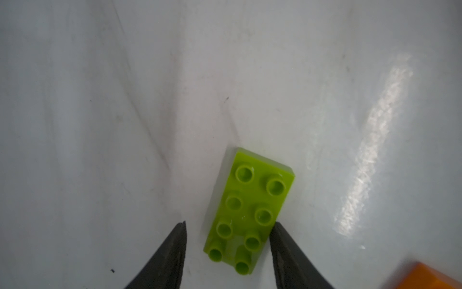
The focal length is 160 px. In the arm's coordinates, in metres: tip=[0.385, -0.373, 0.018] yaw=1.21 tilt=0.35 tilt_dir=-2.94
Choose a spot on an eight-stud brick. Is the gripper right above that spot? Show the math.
Eight-stud brick: pixel (248, 213)
Spot straight below the gripper: (229, 232)
Gap right in the image ≈ 0.012 m
Gap up in the image ≈ 0.016 m
Image right, in the arm's axes = (cos(yaw), sin(yaw)) = (cos(1.21), sin(1.21)) = (0.353, 0.936)
Image up, in the arm's axes = (-sin(yaw), cos(yaw)) = (-0.936, 0.353)
Move = gap right · image right + gap up · image up = 0.012 · (0.353, 0.936) + 0.016 · (-0.936, 0.353) = (-0.011, 0.017) m
New position = tip + move = (0.385, -0.373) + (-0.011, 0.017) = (0.374, -0.356) m
Length of the move = √((-0.011)² + 0.017²) = 0.02025 m
Lined up (within 0.02 m)? 0.02025 ≥ 0.02, so no
